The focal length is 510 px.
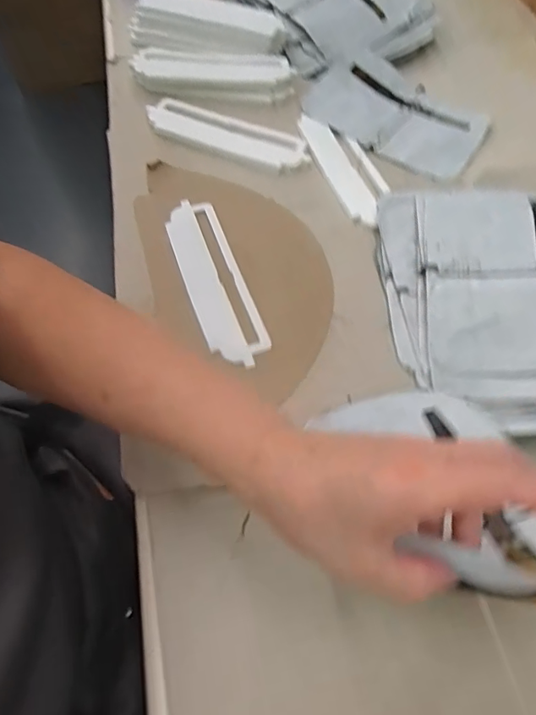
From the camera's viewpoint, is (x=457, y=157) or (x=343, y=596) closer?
(x=343, y=596)

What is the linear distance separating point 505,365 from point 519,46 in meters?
0.471

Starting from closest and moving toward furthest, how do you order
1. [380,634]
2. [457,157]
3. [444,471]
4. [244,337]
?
1. [444,471]
2. [380,634]
3. [244,337]
4. [457,157]

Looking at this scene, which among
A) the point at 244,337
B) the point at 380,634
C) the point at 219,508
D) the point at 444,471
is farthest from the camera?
the point at 244,337

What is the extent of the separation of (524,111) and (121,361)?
0.543m

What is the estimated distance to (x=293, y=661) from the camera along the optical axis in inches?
13.46

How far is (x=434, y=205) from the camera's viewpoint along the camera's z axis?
476mm

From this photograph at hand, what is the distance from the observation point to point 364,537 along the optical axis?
24.1 cm

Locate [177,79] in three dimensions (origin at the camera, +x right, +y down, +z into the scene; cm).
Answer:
(-10.3, -31.6, 56.4)

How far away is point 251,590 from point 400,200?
0.367 m

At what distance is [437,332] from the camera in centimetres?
41.7

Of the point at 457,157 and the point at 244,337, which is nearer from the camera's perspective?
the point at 244,337

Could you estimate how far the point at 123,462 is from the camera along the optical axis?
14.68 inches

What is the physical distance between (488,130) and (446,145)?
0.171 feet

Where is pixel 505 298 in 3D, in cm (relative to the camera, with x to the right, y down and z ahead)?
(18.9, -4.8, 41.5)

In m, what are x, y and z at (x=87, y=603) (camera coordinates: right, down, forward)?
(-0.144, 0.194, 0.417)

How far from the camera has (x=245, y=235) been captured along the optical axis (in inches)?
19.98

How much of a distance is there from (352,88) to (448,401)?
1.229 ft

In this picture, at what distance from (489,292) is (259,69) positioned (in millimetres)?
368

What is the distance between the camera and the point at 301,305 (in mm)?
454

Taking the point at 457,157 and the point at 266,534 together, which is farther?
the point at 457,157

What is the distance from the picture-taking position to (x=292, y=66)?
1.868 ft

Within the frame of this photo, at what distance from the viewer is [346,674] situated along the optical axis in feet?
1.096
